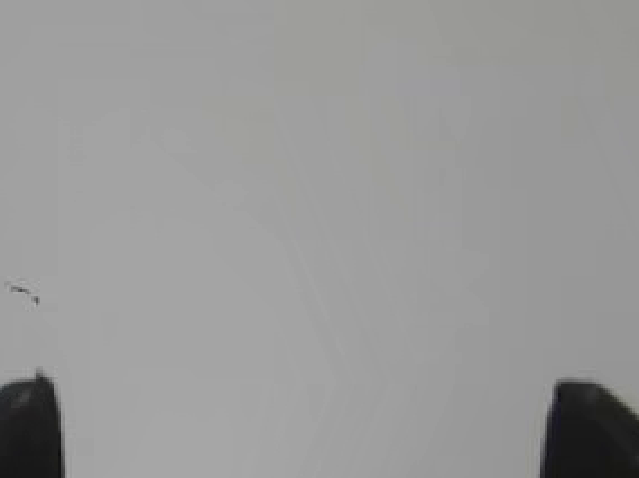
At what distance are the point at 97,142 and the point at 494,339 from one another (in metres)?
0.17

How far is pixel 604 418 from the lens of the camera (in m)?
0.11

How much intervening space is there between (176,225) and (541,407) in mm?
145

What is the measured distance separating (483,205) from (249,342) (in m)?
0.10

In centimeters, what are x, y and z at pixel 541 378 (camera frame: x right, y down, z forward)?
(7.3, 4.6, 37.2)

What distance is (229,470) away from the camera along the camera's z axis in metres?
0.35

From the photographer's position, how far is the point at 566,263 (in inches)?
15.73

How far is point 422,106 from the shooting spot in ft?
1.46

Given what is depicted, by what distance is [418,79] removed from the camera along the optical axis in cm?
45.4

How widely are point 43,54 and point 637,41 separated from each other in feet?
0.83

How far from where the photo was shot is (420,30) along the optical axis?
47.1 centimetres

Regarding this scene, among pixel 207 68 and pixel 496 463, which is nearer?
pixel 496 463

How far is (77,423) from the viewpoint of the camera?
359mm

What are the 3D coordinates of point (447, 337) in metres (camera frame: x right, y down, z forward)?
(0.044, 0.034, 0.381)

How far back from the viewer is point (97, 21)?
1.542ft

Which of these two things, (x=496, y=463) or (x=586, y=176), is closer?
(x=496, y=463)

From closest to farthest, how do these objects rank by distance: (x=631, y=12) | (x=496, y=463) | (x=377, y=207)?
(x=496, y=463)
(x=377, y=207)
(x=631, y=12)

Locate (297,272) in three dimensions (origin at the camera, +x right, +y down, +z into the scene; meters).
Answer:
(-0.008, 0.012, 0.395)

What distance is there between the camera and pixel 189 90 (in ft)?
1.47

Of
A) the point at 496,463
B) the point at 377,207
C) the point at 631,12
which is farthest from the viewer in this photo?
the point at 631,12

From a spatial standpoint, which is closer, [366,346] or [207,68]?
[366,346]

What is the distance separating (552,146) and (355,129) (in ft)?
0.25

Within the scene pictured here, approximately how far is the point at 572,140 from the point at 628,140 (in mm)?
22
